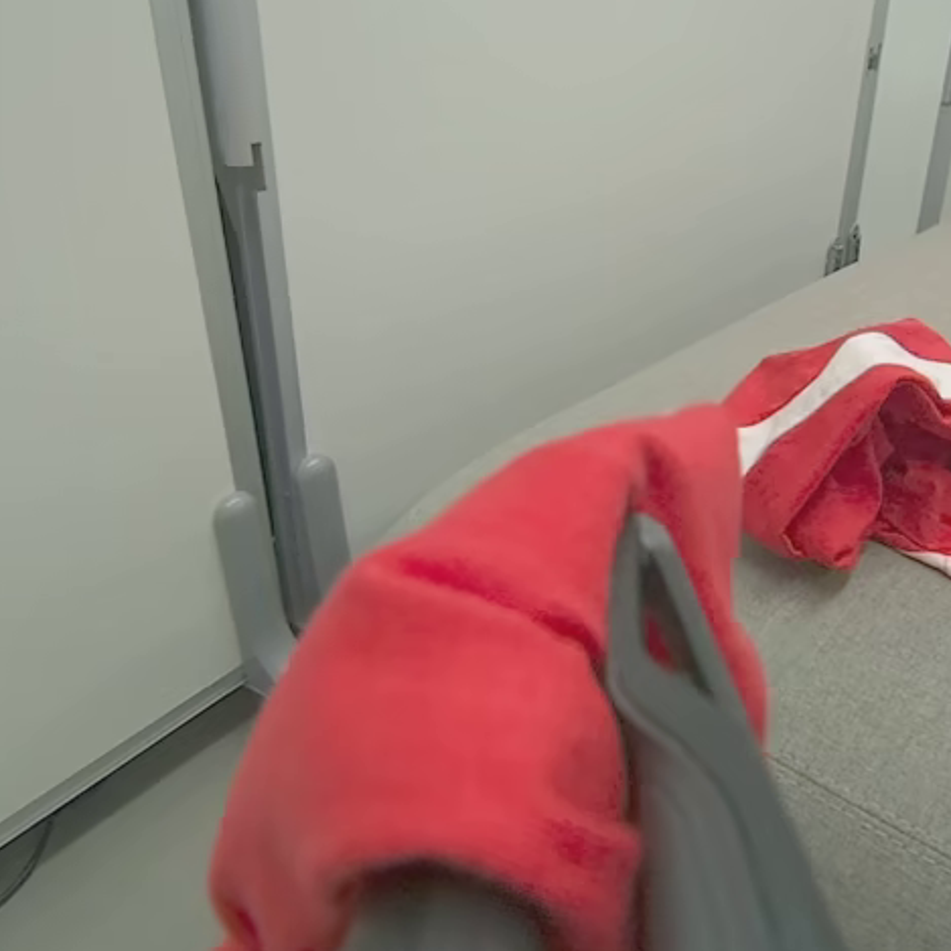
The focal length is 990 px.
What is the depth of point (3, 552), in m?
0.636
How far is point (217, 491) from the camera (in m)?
0.767
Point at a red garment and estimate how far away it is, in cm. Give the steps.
Location: (891, 451)
Edge pixels: (864, 328), (911, 556)
Size in the image = sqrt((911 - 864)^2 + (556 - 328)^2) = 233 px
Real size ≈ 11.8 cm
Distance = focal length * real size / size in the image = 990 * 11.8 / 233 = 50.1 cm
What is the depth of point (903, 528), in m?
0.505
